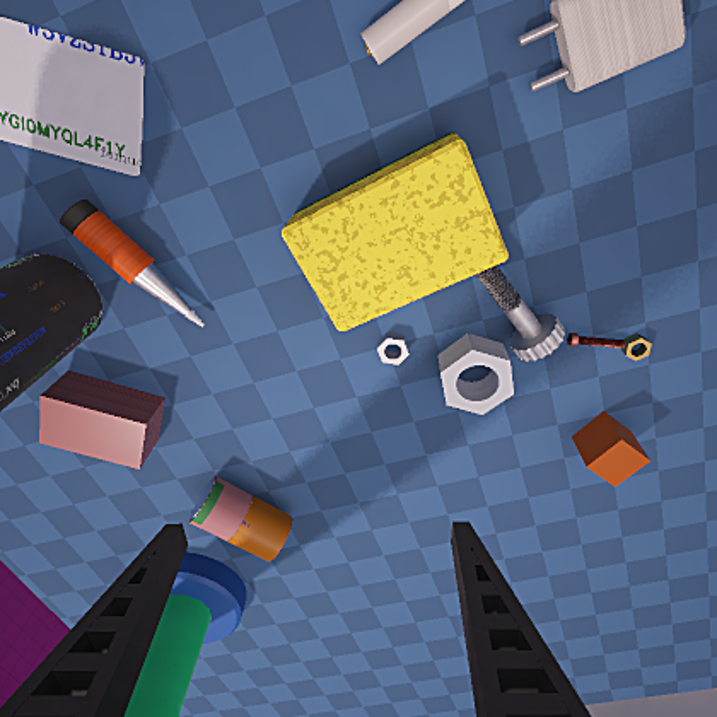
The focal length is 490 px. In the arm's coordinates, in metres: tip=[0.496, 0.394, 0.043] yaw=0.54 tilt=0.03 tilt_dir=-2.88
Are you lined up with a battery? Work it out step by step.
Battery: pixel (422, 9)
Where the gripper would land: (356, 304)
Offset right in the picture ≈ 0.030 m
Offset up in the picture ≈ 0.123 m
Picture right, in the arm's axes = (cos(yaw), sin(yaw)) = (cos(0.54), sin(0.54)) = (0.858, 0.514)
Picture up, in the arm's axes = (-sin(yaw), cos(yaw)) = (-0.514, 0.858)
Move = offset right × picture right + offset up × picture up = 0.030 × (0.858, 0.514) + 0.123 × (-0.514, 0.858) = (-0.037, 0.121) m
Goal = tip + move = (0.496, 0.394) + (-0.037, 0.121) = (0.459, 0.515) m
Distance to move = √((-0.037)² + 0.121²) = 0.127 m
Lined up (within 0.02 m)? 0.127 ≥ 0.02, so no
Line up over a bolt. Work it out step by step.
Bolt: pixel (531, 330)
Where the gripper would land: (356, 304)
Offset right in the picture ≈ 0.091 m
Offset up in the picture ≈ -0.021 m
Picture right, in the arm's axes = (cos(yaw), sin(yaw)) = (cos(0.54), sin(0.54)) = (0.858, 0.514)
Picture up, in the arm's axes = (-sin(yaw), cos(yaw)) = (-0.514, 0.858)
Move = offset right × picture right + offset up × picture up = 0.091 × (0.858, 0.514) + (-0.021) × (-0.514, 0.858) = (0.089, 0.029) m
Goal = tip + move = (0.496, 0.394) + (0.089, 0.029) = (0.585, 0.423) m
Distance to move = √(0.089² + 0.029²) = 0.094 m
Already lined up (within 0.02 m)? 0.094 ≥ 0.02, so no
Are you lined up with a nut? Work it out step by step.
Nut: pixel (393, 355)
Where the gripper would land: (356, 304)
Offset right in the picture ≈ 0.018 m
Offset up in the picture ≈ -0.046 m
Picture right, in the arm's axes = (cos(yaw), sin(yaw)) = (cos(0.54), sin(0.54)) = (0.858, 0.514)
Picture up, in the arm's axes = (-sin(yaw), cos(yaw)) = (-0.514, 0.858)
Move = offset right × picture right + offset up × picture up = 0.018 × (0.858, 0.514) + (-0.046) × (-0.514, 0.858) = (0.039, -0.030) m
Goal = tip + move = (0.496, 0.394) + (0.039, -0.030) = (0.535, 0.364) m
Distance to move = √(0.039² + (-0.030)²) = 0.049 m
Lined up (within 0.02 m)? 0.049 ≥ 0.02, so no
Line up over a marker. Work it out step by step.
Marker: pixel (122, 255)
Where the gripper would land: (356, 304)
Offset right in the picture ≈ -0.121 m
Offset up in the picture ≈ 0.020 m
Picture right, in the arm's axes = (cos(yaw), sin(yaw)) = (cos(0.54), sin(0.54)) = (0.858, 0.514)
Picture up, in the arm's axes = (-sin(yaw), cos(yaw)) = (-0.514, 0.858)
Move = offset right × picture right + offset up × picture up = -0.121 × (0.858, 0.514) + 0.020 × (-0.514, 0.858) = (-0.114, -0.045) m
Goal = tip + move = (0.496, 0.394) + (-0.114, -0.045) = (0.382, 0.349) m
Distance to move = √((-0.114)² + (-0.045)²) = 0.123 m
Already lined up (within 0.02 m)? 0.123 ≥ 0.02, so no
